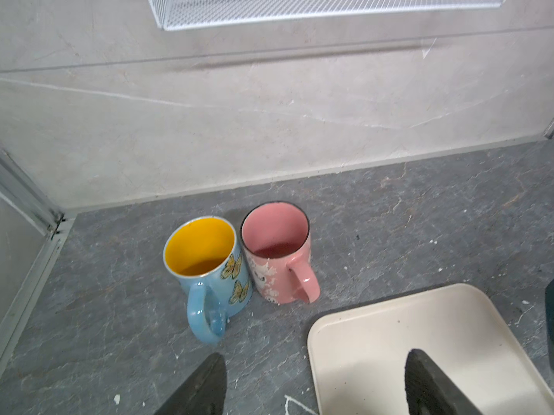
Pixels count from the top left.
Prompt: How far does the glossy pink ceramic mug extend at its longest in centimeters? Round it. Answer in a sentence.
Response: The estimated length of the glossy pink ceramic mug is 13 cm.

Prompt: Jaw opening for the glossy pink ceramic mug in centimeters? Round it. Answer in a sentence.
Response: The estimated width of the glossy pink ceramic mug is 8 cm.

Prompt: How distant is the cream plastic tray at (446, 320) from the glossy pink ceramic mug at (275, 228) in centimeters? Round it. Answer in a sentence.
Response: Between the glossy pink ceramic mug at (275, 228) and the cream plastic tray at (446, 320), the distance is 27 cm.

Prompt: Depth reading at the glossy pink ceramic mug in centimeters? Round it. Answer in a sentence.
Response: From the lens, the glossy pink ceramic mug is about 37 cm away.

